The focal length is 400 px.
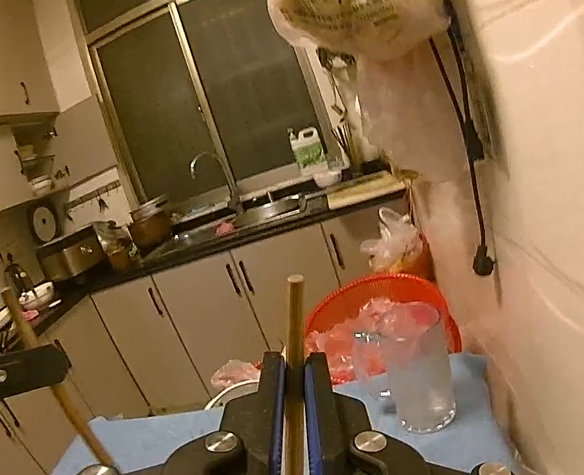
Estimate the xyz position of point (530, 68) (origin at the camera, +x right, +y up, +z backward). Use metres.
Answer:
(0.234, 0.169, -0.320)

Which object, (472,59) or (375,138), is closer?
(472,59)

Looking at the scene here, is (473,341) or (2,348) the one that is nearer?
(473,341)

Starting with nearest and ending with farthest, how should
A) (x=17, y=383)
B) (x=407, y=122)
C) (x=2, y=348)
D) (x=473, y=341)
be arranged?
(x=17, y=383) → (x=407, y=122) → (x=473, y=341) → (x=2, y=348)

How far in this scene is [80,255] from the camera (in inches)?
62.75

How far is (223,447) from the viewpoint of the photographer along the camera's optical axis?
0.08 m

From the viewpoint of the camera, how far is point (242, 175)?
6.896ft

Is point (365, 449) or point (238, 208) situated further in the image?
point (238, 208)

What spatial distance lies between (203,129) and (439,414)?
6.268ft

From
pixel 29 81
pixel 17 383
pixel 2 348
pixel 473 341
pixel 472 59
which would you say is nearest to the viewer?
pixel 17 383

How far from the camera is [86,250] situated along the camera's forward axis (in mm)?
1621

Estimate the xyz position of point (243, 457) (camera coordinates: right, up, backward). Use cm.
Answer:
(-1.0, -4.7, -7.6)

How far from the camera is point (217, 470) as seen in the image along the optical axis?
0.07 metres

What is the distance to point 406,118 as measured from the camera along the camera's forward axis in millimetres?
598

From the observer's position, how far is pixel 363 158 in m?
1.90

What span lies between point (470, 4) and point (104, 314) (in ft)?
5.86

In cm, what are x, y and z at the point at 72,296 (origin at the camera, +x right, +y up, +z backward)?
(-93.8, -24.3, -152.0)

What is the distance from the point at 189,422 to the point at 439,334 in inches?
17.01

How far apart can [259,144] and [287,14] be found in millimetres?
1575

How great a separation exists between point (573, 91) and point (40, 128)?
243.9 cm

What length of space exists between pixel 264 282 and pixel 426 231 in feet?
2.17

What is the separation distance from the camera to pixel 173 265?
157.8cm

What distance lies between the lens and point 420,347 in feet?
1.35
